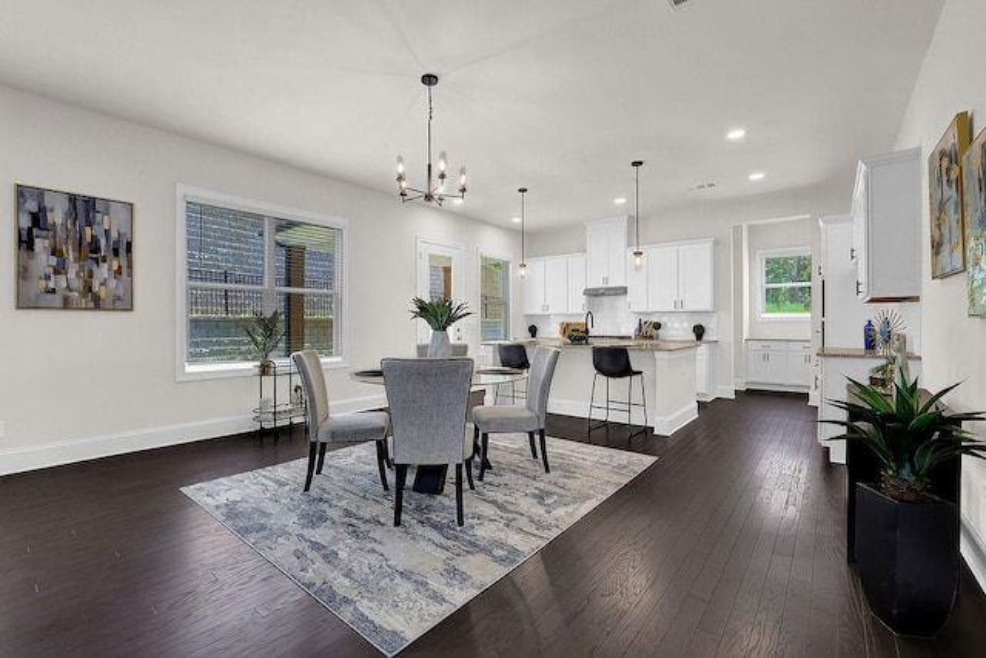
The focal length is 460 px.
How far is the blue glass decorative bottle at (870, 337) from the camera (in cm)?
402.9
